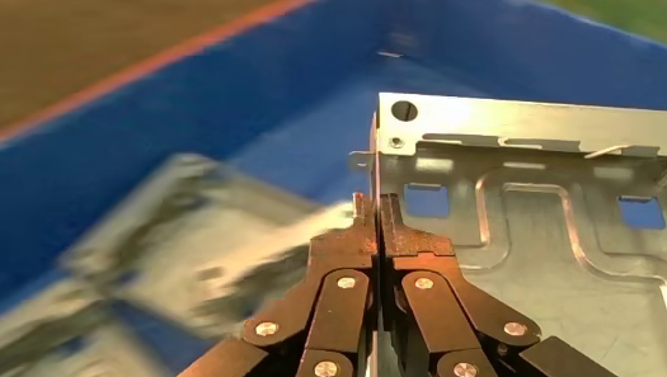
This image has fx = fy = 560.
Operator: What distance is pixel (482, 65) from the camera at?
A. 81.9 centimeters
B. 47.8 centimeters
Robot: B
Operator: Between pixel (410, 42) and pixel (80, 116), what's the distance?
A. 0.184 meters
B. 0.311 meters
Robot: B
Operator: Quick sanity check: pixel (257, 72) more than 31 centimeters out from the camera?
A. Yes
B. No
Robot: A
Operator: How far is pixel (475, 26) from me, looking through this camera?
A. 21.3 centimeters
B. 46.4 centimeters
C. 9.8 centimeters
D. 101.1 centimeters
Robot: B
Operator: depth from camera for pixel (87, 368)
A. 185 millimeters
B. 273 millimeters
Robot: B
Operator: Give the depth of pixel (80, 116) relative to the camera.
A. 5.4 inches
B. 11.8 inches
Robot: B
